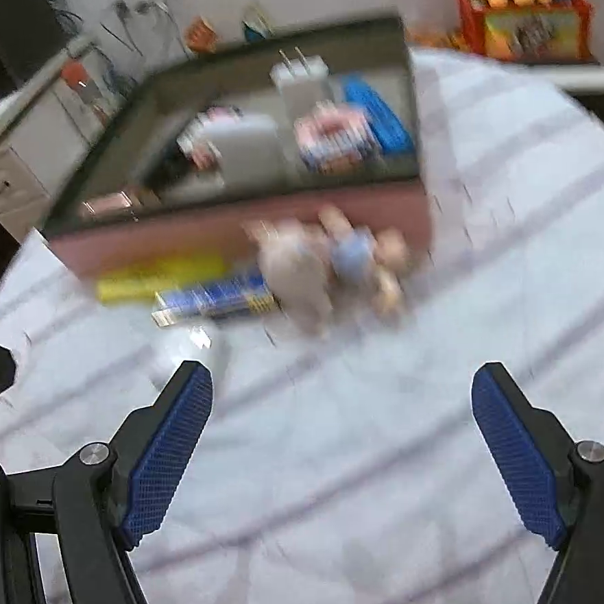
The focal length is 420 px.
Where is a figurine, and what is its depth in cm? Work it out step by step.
Location: (292, 251)
Edges: (282, 221), (319, 330)
Size in the image = sqrt((319 - 282)**2 + (330 - 221)**2) = 115 px
Real size ~ 6.2 cm
Distance from the camera = focal length * real size / size in the image = 420 * 6.2 / 115 = 22.6 cm
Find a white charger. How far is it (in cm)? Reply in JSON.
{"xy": [299, 79], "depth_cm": 30.0}
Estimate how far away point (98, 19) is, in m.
1.04
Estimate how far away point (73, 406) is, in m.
0.22
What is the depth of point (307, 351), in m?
0.22
